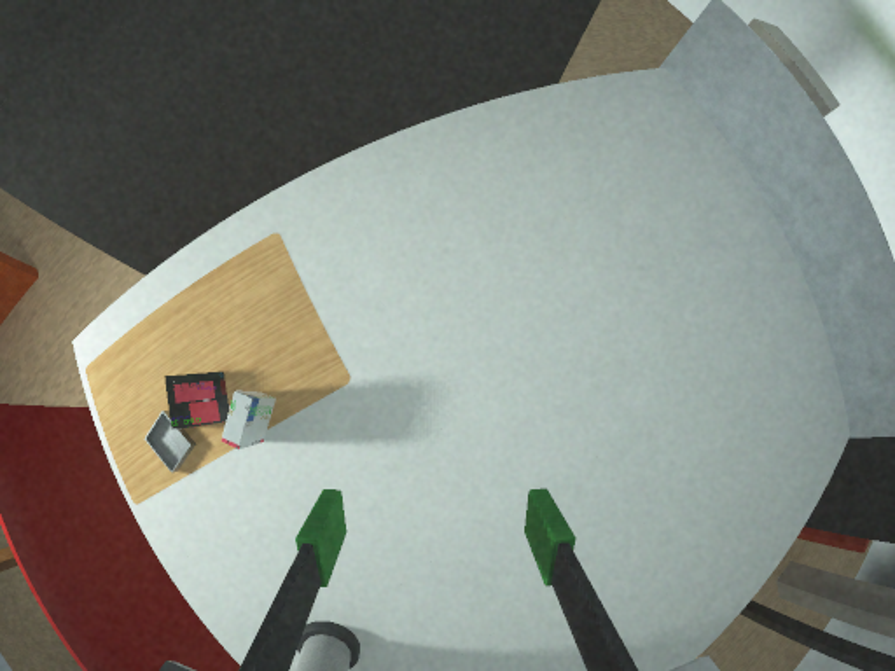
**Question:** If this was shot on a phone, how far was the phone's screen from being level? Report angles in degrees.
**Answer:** 12°

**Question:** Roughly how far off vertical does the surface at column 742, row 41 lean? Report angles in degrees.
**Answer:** 0°

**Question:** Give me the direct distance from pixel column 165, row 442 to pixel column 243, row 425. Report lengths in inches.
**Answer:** 7.5 inches

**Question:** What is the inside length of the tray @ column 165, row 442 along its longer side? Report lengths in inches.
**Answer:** 2.4 inches

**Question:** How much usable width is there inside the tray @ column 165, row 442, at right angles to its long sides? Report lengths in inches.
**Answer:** 2.1 inches

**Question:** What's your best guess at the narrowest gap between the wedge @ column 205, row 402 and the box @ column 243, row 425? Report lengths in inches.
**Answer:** 1.1 inches

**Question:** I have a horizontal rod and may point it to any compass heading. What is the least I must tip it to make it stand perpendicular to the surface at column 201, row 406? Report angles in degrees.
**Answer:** 48°

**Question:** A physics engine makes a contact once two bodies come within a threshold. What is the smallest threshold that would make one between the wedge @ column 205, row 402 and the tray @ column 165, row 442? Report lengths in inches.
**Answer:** 0.6 inches

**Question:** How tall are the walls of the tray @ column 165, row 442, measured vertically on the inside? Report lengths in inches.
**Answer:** 0.5 inches

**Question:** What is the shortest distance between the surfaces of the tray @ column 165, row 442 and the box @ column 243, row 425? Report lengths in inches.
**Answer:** 3.3 inches

